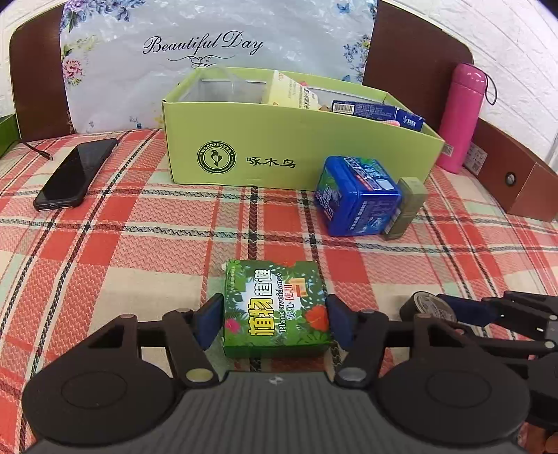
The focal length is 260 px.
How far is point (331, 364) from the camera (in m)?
0.14
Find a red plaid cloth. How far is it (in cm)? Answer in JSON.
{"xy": [146, 244], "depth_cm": 18.9}
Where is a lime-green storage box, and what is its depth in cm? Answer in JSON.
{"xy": [218, 142], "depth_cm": 21.5}
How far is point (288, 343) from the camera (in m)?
0.12
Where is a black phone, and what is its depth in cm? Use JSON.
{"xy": [66, 186], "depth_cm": 21.4}
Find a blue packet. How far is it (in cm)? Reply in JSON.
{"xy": [357, 196], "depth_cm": 19.0}
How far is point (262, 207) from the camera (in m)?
0.24
